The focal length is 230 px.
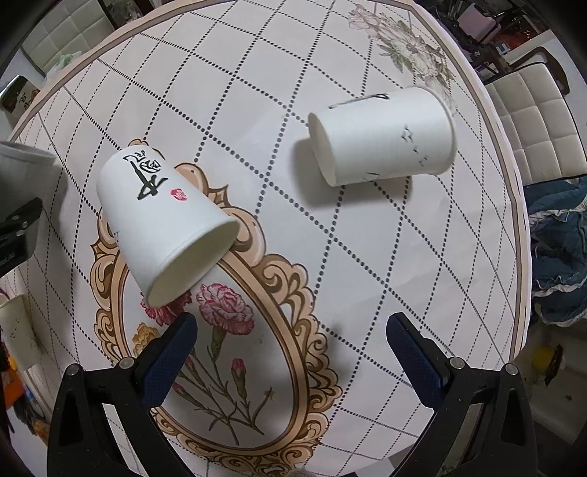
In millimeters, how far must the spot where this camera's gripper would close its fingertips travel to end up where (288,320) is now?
39

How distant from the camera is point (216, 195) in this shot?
0.154 meters

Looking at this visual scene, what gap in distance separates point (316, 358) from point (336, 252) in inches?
3.44

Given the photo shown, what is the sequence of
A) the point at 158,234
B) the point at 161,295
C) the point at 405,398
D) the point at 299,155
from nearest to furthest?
1. the point at 158,234
2. the point at 161,295
3. the point at 299,155
4. the point at 405,398

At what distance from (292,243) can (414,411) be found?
0.810ft

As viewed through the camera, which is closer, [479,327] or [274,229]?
[274,229]

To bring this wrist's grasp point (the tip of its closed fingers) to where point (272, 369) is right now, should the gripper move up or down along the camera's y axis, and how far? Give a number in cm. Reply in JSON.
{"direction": "down", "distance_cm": 6.2}

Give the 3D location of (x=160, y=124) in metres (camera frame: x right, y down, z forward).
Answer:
(-0.109, -0.103, 0.144)

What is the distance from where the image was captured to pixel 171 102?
14.3cm

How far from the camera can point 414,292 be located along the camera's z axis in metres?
0.176

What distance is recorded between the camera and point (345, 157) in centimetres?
11.6

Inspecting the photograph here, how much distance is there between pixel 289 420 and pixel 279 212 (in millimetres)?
190

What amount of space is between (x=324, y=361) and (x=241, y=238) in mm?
119

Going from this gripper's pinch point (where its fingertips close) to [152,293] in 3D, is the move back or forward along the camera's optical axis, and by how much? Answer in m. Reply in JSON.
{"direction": "back", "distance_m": 0.035}

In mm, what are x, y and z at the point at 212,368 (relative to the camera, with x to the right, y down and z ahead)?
(-65, 98, 159)

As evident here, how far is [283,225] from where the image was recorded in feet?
0.527

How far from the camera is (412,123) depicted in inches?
4.08

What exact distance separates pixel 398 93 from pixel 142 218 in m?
0.165

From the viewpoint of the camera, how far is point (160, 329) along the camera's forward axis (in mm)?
153

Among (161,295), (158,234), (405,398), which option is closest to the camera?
(158,234)

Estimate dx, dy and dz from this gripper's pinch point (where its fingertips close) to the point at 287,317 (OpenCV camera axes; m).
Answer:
(-0.005, 0.015, 0.034)

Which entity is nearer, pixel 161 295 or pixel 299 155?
pixel 161 295

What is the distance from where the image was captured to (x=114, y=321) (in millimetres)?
148

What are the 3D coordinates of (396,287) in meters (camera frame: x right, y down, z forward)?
(0.088, 0.032, 0.173)

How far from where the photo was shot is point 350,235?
0.546ft

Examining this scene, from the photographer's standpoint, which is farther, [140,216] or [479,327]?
[479,327]

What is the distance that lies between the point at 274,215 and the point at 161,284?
91mm
